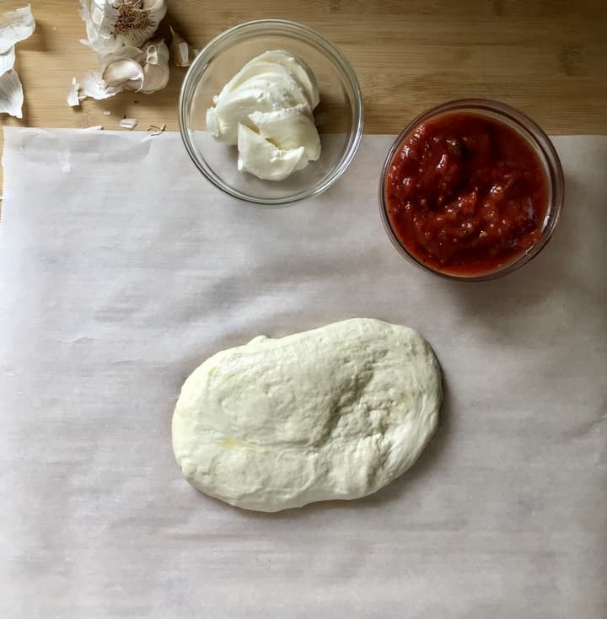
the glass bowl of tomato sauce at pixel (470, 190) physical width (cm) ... 10.5
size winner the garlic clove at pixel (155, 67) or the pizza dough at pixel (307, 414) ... pizza dough
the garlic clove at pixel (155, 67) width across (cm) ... 1.5
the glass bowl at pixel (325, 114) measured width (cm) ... 11.0
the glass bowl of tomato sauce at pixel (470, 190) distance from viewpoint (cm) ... 52.1
